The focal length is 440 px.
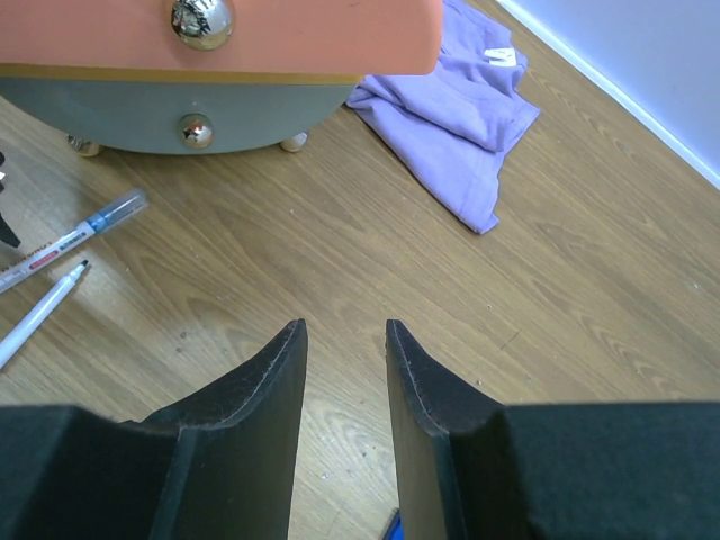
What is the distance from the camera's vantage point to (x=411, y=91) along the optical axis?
398 millimetres

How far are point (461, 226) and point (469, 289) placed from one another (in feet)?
0.20

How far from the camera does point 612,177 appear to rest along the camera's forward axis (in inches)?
19.42

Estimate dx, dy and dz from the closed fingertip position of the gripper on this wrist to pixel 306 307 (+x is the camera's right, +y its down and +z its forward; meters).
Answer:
(-0.037, 0.007, 0.187)

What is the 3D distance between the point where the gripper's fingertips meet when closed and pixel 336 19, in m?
0.12

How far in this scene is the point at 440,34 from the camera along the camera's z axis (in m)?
0.19

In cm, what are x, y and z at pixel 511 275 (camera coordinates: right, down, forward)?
(13.5, 0.2, 40.2)

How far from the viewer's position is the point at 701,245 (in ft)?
1.63

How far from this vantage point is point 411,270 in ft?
1.23

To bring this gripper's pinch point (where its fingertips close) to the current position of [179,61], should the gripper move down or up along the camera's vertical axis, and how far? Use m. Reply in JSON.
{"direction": "up", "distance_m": 0.101}

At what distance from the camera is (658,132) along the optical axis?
0.55 metres

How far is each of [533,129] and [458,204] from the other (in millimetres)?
162

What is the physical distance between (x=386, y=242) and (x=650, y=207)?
0.33 m

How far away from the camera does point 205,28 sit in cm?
14.3

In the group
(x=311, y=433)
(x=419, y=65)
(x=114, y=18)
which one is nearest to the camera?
(x=114, y=18)

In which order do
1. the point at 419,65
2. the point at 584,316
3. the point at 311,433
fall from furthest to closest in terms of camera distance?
the point at 584,316
the point at 311,433
the point at 419,65

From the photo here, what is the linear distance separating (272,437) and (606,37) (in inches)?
24.74

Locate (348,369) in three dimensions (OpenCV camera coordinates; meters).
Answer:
(-0.011, 0.072, 0.328)

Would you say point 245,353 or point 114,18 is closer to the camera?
point 114,18

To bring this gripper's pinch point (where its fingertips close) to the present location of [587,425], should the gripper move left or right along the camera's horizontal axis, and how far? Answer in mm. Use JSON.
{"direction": "right", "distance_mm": 23}

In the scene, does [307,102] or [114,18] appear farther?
[307,102]

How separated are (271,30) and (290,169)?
211 millimetres

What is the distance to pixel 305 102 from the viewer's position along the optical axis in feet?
1.00

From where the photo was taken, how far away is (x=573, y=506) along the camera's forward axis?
1.17 inches

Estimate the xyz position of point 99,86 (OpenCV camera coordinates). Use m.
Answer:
(-0.149, -0.105, 0.247)

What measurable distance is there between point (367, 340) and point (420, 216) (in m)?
0.13

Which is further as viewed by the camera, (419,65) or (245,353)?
(245,353)
